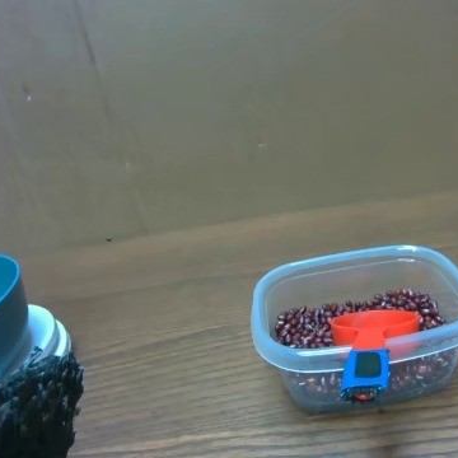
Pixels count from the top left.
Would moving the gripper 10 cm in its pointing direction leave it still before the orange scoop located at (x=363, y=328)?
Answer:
Yep.
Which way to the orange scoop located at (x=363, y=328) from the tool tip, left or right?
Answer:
Right.
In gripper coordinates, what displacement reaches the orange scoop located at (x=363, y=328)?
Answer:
Right 5.1 cm / down 10.5 cm / forward 15.1 cm.
